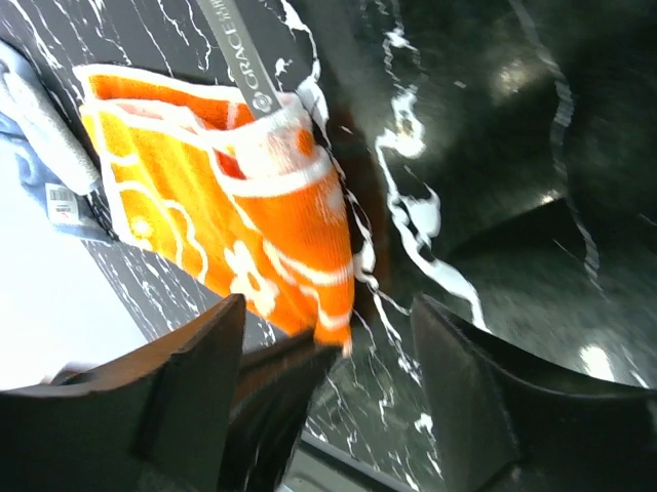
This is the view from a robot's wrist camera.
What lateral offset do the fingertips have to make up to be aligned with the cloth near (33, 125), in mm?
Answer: left by 285mm
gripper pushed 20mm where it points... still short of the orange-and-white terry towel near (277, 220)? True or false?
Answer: true
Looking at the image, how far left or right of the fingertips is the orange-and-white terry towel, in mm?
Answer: left by 20mm
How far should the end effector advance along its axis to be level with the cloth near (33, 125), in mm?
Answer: approx. 258mm
